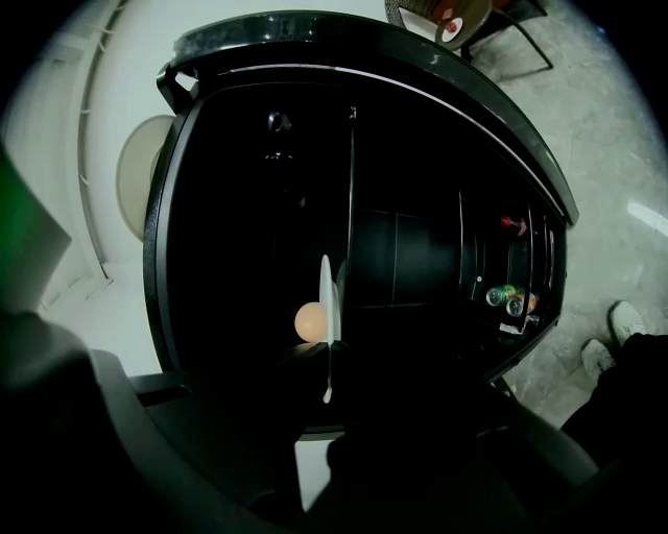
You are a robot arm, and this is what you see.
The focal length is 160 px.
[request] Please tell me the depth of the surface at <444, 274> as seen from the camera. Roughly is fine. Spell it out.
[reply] forty-six centimetres
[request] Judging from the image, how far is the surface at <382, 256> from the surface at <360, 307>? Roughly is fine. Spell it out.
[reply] sixteen centimetres
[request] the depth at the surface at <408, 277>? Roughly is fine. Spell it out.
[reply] forty-five centimetres
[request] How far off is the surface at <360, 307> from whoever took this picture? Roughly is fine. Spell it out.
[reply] forty-four centimetres
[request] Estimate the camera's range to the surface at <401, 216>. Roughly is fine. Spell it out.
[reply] forty-three centimetres
